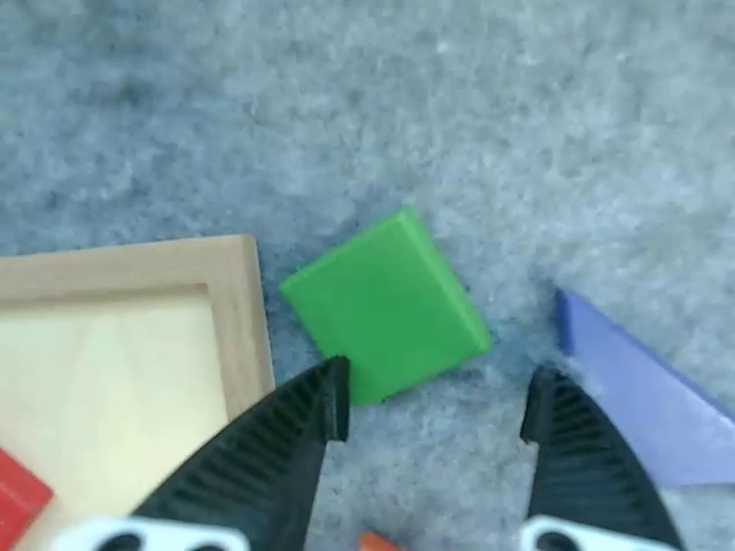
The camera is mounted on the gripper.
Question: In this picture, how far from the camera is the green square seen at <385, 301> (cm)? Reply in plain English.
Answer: Roughly 11.4 centimetres from the viewpoint.

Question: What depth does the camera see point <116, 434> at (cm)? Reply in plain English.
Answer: 13.2 centimetres from the camera.

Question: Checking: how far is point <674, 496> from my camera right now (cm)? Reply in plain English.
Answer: 12.4 centimetres.

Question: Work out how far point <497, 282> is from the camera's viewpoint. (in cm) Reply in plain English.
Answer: 12.1 centimetres from the camera.

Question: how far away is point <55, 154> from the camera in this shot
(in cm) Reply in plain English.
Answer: Depth: 12.6 centimetres.

